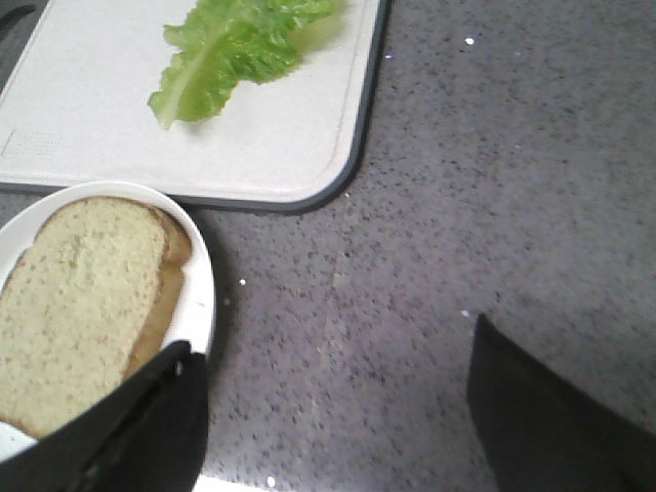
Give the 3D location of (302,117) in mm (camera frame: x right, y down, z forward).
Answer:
(-15, -78, 336)

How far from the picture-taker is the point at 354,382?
0.863 ft

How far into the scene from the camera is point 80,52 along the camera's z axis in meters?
0.423

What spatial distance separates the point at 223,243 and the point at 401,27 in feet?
0.640

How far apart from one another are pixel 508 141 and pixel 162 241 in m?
0.213

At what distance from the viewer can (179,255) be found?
0.302 m

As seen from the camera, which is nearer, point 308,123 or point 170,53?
point 308,123

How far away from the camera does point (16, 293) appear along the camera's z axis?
11.67 inches

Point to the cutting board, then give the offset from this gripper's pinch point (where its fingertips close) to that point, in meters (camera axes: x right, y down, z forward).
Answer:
(204, 134), offset (-0.087, -0.101, 0.235)

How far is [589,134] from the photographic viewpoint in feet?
0.946

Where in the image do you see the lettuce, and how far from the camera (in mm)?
(241, 45), 355 mm

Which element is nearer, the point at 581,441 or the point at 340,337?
the point at 581,441

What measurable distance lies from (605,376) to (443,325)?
7.6cm

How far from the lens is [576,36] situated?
0.318 meters

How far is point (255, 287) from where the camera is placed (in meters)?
0.299

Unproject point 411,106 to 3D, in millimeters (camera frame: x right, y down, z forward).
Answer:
(56, -83, 326)

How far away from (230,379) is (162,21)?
299 mm

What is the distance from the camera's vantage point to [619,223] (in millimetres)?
264

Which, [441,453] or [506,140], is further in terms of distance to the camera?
[506,140]
